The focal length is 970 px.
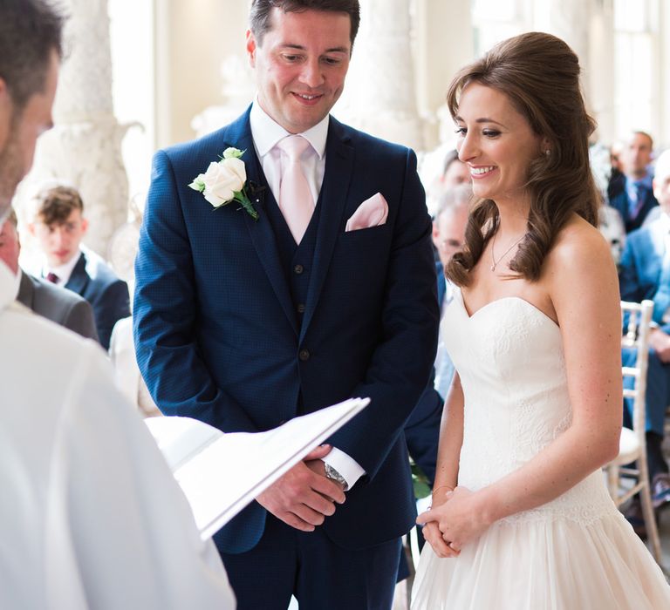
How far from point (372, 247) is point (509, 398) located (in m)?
0.41

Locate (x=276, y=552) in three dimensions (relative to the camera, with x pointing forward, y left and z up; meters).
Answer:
(1.93, 0.11, -0.49)

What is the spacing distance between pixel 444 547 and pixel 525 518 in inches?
6.6

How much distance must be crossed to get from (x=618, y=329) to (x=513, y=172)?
0.37 meters

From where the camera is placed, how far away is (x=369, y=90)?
881 cm

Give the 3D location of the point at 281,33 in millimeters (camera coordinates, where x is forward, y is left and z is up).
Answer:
(1900, 105, 530)

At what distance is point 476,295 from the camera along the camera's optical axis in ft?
6.59

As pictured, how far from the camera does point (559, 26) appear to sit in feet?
32.5

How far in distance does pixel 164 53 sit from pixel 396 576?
26.1 ft

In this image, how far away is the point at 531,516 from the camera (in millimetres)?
1889

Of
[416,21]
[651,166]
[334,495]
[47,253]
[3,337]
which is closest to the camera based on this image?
[3,337]

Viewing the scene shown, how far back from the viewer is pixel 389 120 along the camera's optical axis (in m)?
8.62

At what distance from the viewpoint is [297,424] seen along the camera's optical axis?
4.49 ft

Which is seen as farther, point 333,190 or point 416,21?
point 416,21

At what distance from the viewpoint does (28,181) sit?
5.27 m

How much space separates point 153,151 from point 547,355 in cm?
761

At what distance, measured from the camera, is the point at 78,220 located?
427 cm

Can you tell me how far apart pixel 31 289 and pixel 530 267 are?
1693 mm

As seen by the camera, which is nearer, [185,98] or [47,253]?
[47,253]

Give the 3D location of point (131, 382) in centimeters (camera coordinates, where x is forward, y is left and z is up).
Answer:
(374, 78, -30)

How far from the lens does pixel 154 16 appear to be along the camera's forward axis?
9.19 metres

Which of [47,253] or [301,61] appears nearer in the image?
[301,61]

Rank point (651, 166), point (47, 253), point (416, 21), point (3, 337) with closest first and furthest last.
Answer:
point (3, 337), point (47, 253), point (651, 166), point (416, 21)
